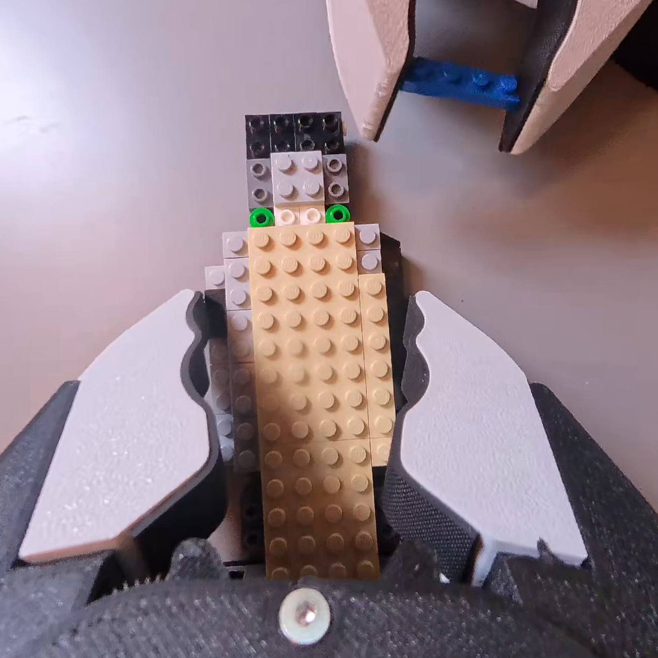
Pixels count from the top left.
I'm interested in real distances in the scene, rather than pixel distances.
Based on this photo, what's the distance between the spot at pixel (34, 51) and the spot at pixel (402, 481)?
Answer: 19.3 centimeters
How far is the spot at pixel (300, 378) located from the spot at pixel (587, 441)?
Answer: 7.1 centimeters
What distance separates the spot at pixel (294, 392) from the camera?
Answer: 12.5 centimeters
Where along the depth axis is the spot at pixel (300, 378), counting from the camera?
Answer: 12.4 centimeters
